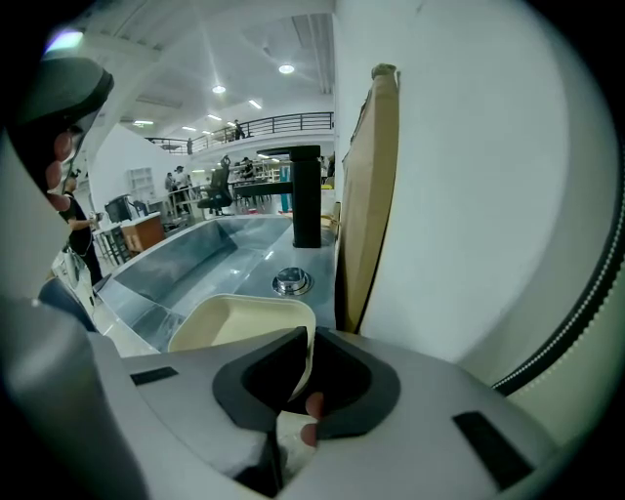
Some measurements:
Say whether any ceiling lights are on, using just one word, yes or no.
Yes

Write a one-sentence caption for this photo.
A gripper holds the edge of a cream-coloured tray over a metal basin in a large, brightly lit room.

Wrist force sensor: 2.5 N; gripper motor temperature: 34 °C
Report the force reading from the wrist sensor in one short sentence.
The wrist force sensor reads 2.5 N.

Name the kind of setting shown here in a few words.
A large indoor workspace

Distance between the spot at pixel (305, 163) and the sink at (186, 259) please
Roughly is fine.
Approx. 48 centimetres

